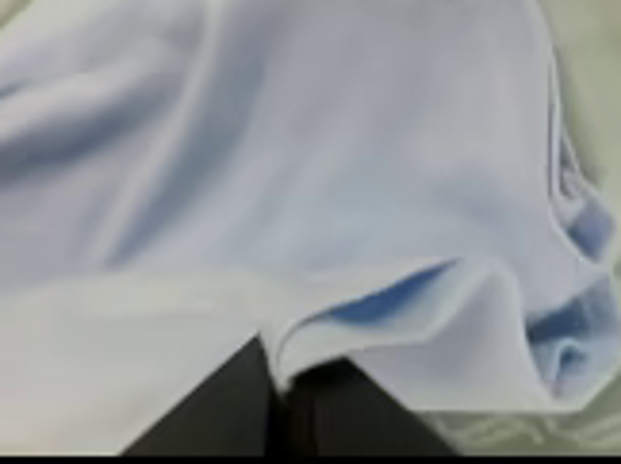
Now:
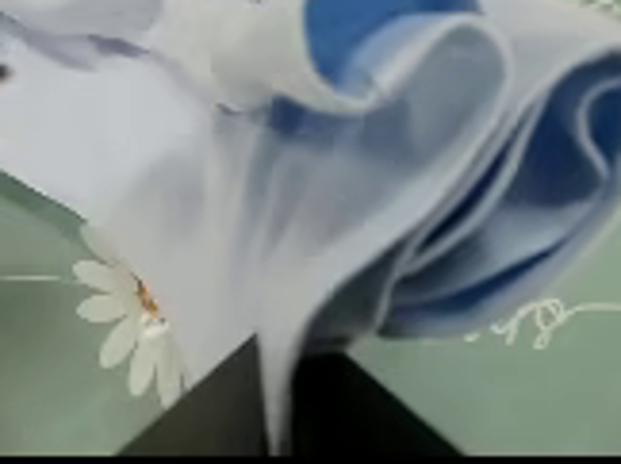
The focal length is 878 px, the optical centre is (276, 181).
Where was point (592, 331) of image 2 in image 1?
out of view
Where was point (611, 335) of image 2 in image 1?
out of view
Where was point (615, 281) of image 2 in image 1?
out of view
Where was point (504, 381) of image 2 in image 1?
out of view
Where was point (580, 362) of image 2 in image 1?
out of view
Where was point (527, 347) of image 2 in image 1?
out of view
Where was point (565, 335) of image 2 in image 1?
out of view
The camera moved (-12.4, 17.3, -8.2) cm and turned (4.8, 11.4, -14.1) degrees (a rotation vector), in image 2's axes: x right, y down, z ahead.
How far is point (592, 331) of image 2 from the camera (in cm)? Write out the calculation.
Same point in image 1: out of view, so can't triangulate
Depth by eye ≈ 34.7 cm
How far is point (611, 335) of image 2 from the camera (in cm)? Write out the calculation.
Same point in image 1: out of view, so can't triangulate
Depth by eye ≈ 34.3 cm
